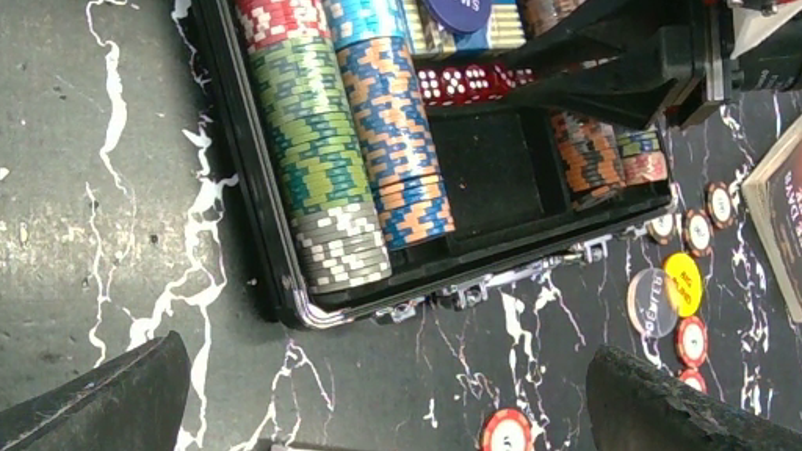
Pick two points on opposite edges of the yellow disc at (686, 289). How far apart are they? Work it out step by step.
True span ≈ 4.8 cm
Edges: (679, 254), (692, 316)
Apparent span = √((692 - 679)² + (316 - 254)²) = 63 px
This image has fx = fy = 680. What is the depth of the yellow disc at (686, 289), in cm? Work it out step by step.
Distance from the camera = focal length × true span / apparent span = 680 × 4.8 / 63 = 51.8 cm
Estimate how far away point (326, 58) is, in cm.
29.7
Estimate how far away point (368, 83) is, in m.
0.315
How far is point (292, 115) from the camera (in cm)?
29.0
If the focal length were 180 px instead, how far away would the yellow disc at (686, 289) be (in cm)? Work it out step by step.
Distance from the camera = focal length × true span / apparent span = 180 × 4.8 / 63 = 13.7 cm
